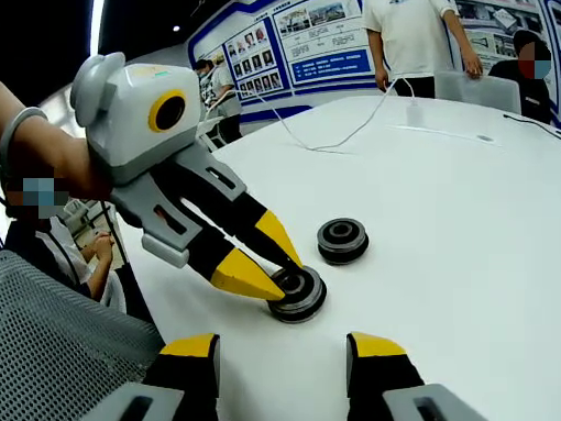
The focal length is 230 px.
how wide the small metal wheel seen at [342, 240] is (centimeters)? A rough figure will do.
Around 4 centimeters across.
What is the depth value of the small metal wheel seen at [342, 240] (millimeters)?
Its depth is about 186 millimeters.
